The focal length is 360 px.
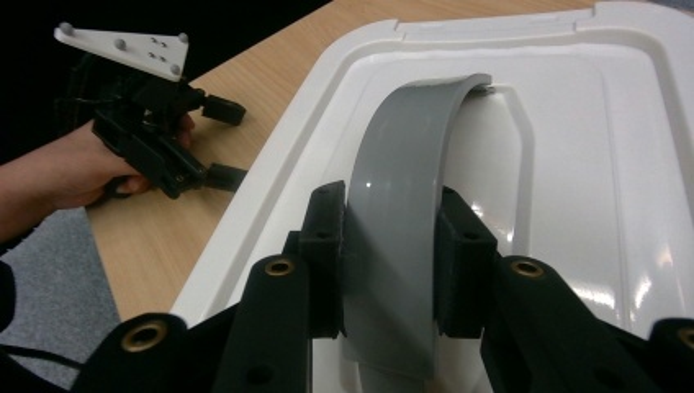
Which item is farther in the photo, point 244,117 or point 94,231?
point 244,117

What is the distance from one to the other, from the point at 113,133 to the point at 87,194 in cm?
8.0

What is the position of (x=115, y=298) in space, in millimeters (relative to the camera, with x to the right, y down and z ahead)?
(-186, 83, 285)

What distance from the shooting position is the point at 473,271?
0.070 meters

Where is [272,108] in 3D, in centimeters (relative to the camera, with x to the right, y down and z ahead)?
(-8.1, -9.5, 39.0)

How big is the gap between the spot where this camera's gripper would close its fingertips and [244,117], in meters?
0.318

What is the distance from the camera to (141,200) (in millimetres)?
343

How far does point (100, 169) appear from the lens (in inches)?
11.27

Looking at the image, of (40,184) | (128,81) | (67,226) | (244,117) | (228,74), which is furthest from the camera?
(67,226)

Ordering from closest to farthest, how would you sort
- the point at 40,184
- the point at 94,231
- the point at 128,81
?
the point at 128,81
the point at 40,184
the point at 94,231

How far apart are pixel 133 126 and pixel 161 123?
22mm

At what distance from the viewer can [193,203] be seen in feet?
1.089

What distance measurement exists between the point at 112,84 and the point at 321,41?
0.838 ft

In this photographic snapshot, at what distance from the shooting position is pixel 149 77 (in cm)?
25.8

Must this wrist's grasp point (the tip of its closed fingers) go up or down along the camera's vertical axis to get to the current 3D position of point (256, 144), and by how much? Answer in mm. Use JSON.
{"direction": "up", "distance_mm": 59}

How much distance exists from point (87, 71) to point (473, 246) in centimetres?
30.0

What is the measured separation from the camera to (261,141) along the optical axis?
36.4cm

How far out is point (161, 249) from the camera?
1.006ft

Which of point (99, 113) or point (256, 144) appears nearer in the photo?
point (99, 113)

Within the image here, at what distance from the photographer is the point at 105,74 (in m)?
0.272

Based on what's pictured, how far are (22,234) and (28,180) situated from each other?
0.058m

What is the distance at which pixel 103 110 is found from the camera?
0.265m

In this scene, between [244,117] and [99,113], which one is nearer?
[99,113]

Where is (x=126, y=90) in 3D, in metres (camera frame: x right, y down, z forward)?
(-0.162, -0.078, 0.261)

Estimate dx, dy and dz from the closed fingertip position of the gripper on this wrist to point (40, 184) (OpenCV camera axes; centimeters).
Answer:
(-26.0, -1.6, 17.7)

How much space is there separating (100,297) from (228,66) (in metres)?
1.019
